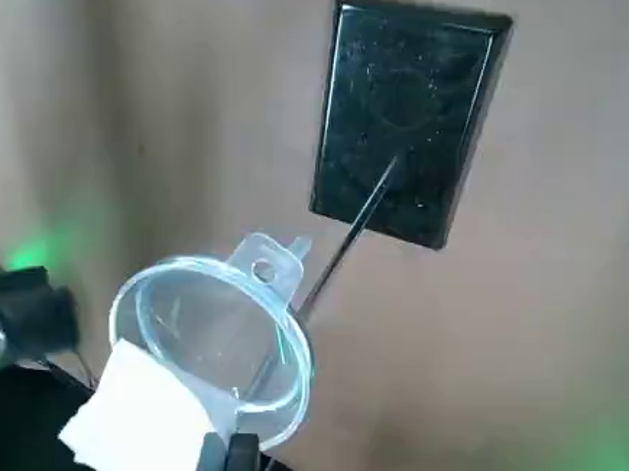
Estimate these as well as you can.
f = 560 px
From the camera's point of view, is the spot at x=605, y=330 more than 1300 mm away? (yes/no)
No.
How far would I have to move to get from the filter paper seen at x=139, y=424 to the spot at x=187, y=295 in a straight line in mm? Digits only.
79
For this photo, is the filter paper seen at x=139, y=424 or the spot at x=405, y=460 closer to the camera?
filter paper seen at x=139, y=424
